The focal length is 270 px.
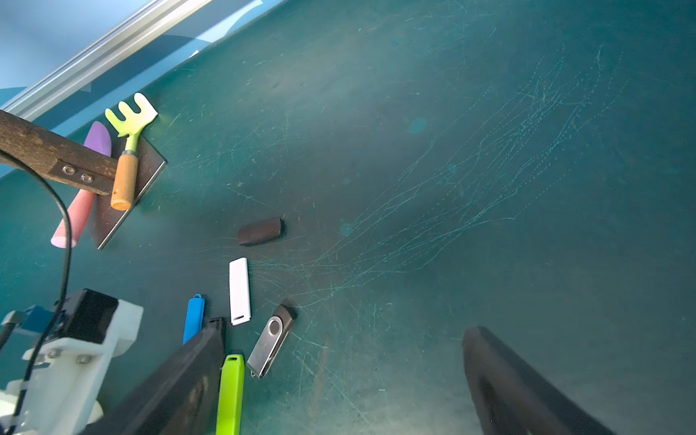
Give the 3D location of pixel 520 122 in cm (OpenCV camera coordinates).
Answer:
(15.2, -8.0, 24.2)

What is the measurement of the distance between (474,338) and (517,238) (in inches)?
5.90

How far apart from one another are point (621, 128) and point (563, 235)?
9.5 centimetres

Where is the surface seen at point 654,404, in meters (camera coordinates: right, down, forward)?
(0.173, 0.098, 0.170)

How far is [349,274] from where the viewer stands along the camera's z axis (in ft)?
0.808

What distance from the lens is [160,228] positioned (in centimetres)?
34.0

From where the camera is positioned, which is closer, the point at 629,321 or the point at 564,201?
the point at 629,321

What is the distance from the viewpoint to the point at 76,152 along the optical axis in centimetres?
34.2

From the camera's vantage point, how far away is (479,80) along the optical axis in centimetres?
26.7

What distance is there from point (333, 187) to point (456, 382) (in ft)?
0.600

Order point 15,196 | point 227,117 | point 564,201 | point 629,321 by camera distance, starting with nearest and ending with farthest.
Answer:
point 629,321
point 564,201
point 227,117
point 15,196

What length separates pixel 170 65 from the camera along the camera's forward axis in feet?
1.561

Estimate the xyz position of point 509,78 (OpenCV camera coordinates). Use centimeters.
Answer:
(15.4, -12.4, 25.8)

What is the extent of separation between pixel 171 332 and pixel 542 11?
1.616ft

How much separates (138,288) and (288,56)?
0.345m

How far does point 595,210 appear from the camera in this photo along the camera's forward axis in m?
0.206

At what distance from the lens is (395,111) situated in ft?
0.939

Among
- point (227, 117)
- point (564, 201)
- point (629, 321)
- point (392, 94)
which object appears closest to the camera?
point (629, 321)

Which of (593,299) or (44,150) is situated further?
(44,150)

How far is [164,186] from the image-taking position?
0.364 meters

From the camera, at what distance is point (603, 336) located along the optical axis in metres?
0.184

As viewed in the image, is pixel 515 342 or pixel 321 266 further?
pixel 321 266

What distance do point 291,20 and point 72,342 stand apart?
17.21 inches
